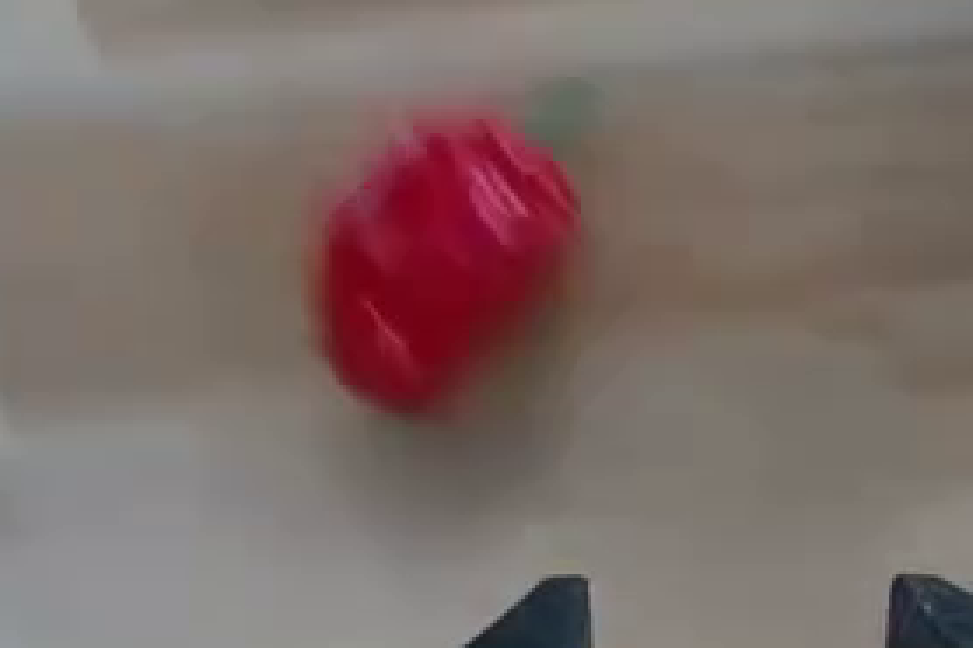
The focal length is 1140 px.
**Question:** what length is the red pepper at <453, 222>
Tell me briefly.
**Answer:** The estimated length of the red pepper at <453, 222> is 37 millimeters.

